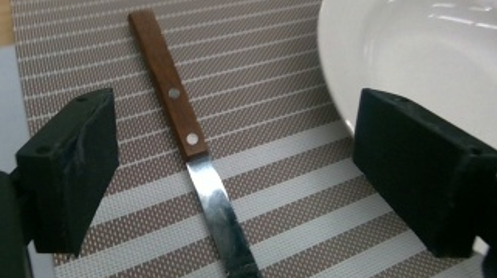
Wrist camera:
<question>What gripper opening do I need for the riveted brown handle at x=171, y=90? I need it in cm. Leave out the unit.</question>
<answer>1.5</answer>
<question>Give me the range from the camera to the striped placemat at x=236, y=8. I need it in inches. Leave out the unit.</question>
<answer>9.3</answer>
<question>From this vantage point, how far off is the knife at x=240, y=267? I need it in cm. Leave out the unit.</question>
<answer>15.3</answer>
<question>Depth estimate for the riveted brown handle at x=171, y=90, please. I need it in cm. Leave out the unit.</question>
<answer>18.4</answer>
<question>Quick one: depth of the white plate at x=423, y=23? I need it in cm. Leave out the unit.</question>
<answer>23.5</answer>
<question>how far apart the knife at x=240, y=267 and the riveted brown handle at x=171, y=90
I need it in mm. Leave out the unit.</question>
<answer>95</answer>
